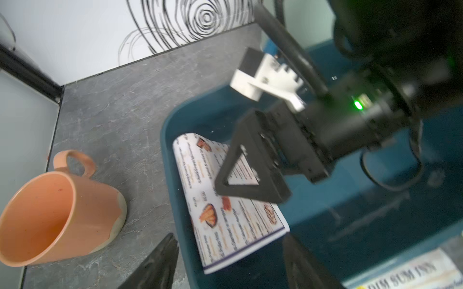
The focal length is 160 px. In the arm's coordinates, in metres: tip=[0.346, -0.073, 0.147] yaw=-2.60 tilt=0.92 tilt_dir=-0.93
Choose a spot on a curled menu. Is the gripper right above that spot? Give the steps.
Curled menu: pixel (197, 172)
Going straight down, the gripper lands at: (239, 233)
Gap right in the image ≈ -0.046 m
Gap up in the image ≈ 0.057 m
Image right, in the arm's axes = (cos(yaw), sin(yaw)) = (cos(-2.60), sin(-2.60)) = (-0.857, -0.516)
Image up, in the arm's axes = (-sin(yaw), cos(yaw)) = (0.516, -0.857)
Move = gap right × image right + gap up × image up = -0.046 × (-0.857, -0.516) + 0.057 × (0.516, -0.857) = (0.069, -0.025) m
New position = tip + move = (0.346, -0.073) + (0.069, -0.025) = (0.415, -0.098) m
Length of the move = √(0.069² + (-0.025)²) = 0.073 m
Lined up (within 0.02 m)? 0.073 ≥ 0.02, so no
